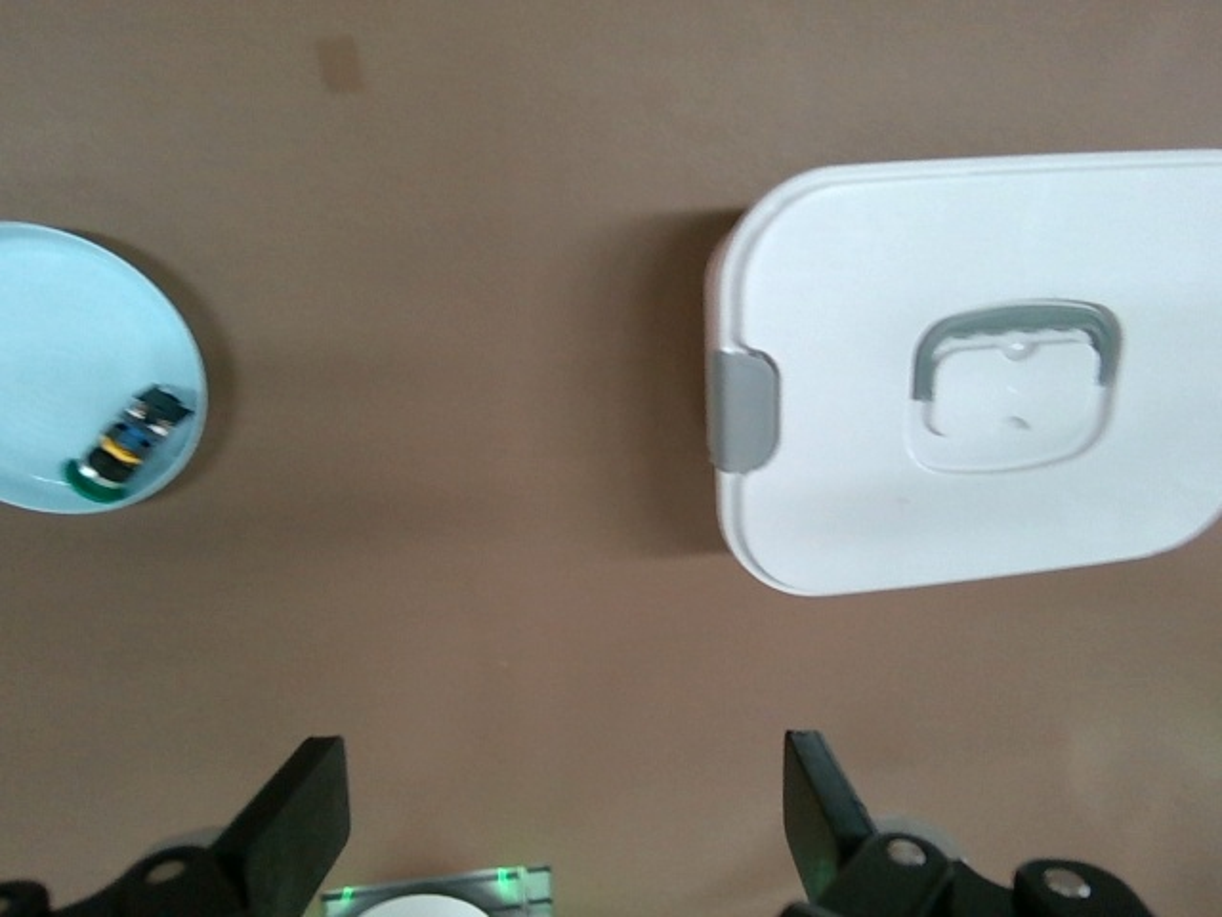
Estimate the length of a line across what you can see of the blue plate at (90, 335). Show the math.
Physical size ≈ 16.8 cm
Opposite edges: (103, 249), (103, 511)
Size in pixels = 511 - 249 = 262 px
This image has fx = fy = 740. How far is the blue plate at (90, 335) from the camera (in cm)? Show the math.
Distance from the camera = focal length * physical size / size in pixels = 740 * 16.8 / 262 = 47.5 cm
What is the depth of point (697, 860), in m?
0.695
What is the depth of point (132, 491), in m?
0.493
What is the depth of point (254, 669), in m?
0.568
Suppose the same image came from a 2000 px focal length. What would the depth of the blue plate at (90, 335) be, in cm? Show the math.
Distance from the camera = focal length * physical size / size in pixels = 2000 * 16.8 / 262 = 128.2 cm
